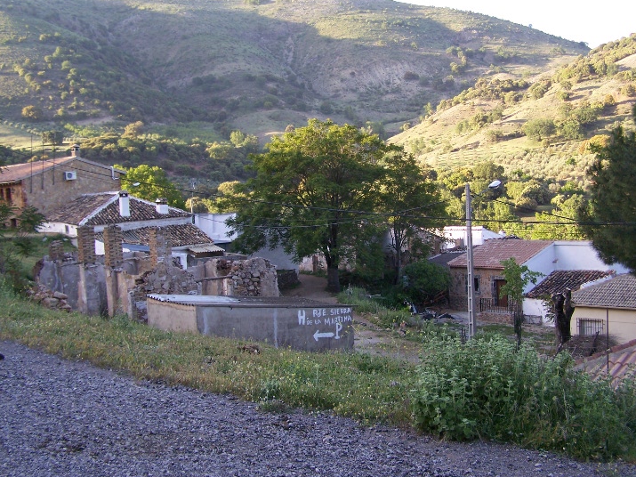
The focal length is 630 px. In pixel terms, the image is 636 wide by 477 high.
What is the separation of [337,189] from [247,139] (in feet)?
154

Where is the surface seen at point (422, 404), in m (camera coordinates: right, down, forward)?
(1.00, 1.58, 6.01)

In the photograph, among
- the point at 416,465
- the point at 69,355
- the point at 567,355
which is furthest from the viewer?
the point at 69,355

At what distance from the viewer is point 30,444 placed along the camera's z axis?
222 inches

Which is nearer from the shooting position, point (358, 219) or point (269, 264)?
point (269, 264)

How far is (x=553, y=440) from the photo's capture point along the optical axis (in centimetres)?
543

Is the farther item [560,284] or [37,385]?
[560,284]

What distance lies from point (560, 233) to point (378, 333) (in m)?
22.9

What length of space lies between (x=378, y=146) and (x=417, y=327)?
12974mm

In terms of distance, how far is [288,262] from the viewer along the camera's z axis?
117 feet

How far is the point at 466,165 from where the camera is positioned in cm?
6261

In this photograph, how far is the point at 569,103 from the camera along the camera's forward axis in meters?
71.8

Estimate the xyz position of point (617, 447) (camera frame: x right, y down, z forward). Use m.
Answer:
(2.54, 1.76, 5.33)

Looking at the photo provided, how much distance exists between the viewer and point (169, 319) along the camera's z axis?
568 inches

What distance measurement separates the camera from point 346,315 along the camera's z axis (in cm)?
1531

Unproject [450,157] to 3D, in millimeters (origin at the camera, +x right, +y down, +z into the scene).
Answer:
(14775, -9077, 69838)

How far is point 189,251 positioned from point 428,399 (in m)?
25.8

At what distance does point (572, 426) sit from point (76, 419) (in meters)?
4.69

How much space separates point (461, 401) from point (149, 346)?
5.52 m

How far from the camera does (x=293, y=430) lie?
6040 mm

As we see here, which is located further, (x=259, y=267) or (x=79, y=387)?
(x=259, y=267)

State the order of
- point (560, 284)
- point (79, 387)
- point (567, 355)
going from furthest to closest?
point (560, 284), point (79, 387), point (567, 355)

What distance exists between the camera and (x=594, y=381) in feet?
20.1
